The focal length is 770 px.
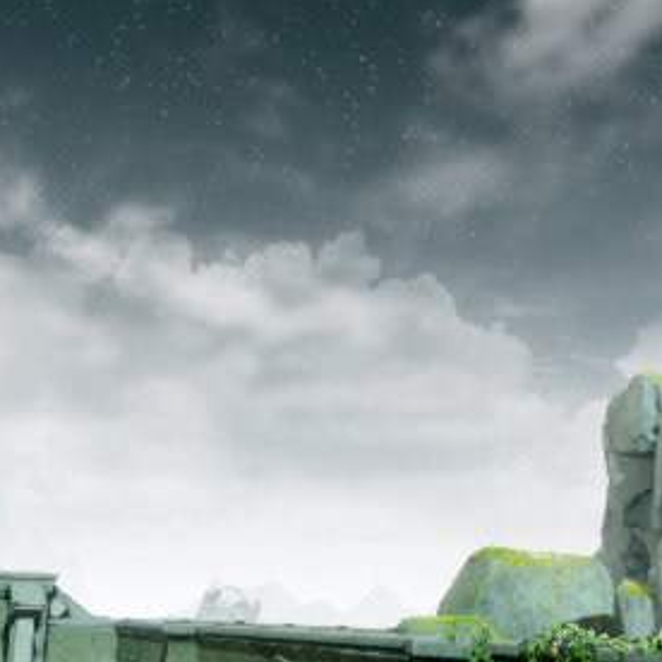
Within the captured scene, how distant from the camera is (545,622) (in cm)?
1386

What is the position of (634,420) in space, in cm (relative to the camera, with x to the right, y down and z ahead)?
(1916, 615, 5152)

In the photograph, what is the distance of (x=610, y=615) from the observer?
14.3 meters

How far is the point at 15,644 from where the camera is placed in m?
19.6

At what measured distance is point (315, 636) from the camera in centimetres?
1341

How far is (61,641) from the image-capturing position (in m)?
20.9

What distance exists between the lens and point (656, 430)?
5040 cm

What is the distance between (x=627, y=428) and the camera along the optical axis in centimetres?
5187

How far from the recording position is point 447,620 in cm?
1366

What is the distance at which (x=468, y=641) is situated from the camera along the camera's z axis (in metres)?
10.4

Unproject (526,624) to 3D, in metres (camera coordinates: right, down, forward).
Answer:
(3.49, 5.41, 13.93)
